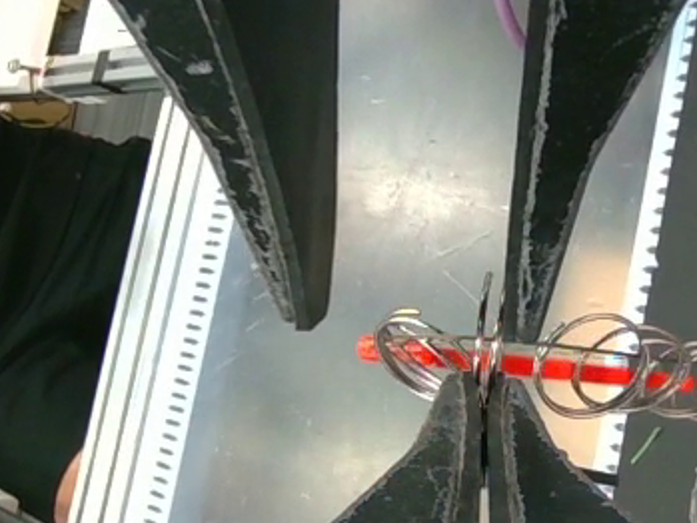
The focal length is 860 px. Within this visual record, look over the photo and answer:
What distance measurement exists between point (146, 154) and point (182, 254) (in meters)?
0.352

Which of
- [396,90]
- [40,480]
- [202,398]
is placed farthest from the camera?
[40,480]

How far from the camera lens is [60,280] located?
1004 millimetres

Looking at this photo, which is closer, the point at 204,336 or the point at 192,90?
the point at 192,90

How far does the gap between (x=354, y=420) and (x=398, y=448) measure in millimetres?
41

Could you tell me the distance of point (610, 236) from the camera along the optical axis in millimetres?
470

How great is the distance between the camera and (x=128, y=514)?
0.710 metres

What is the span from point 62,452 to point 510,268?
83.8 cm

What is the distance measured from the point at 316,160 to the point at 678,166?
1.231 feet

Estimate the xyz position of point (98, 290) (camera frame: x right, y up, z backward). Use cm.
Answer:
(-26.7, -3.3, -100.1)

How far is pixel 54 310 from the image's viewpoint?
3.253 feet

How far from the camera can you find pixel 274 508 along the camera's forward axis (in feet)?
1.988

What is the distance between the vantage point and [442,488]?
0.308ft

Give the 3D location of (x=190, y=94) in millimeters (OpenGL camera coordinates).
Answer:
(-17, 18, -99)

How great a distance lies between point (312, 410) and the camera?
0.601 meters

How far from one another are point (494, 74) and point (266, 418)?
28.8 centimetres

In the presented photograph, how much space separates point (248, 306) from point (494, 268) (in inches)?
8.65

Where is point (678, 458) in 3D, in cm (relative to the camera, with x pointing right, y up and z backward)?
(16.8, -10.1, -41.6)

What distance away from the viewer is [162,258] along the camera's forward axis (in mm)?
744

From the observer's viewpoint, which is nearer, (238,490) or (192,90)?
(192,90)

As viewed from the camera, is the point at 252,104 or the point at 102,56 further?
the point at 102,56

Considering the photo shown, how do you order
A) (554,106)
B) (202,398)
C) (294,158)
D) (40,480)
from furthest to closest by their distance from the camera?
(40,480) → (202,398) → (294,158) → (554,106)

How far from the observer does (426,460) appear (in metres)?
0.104
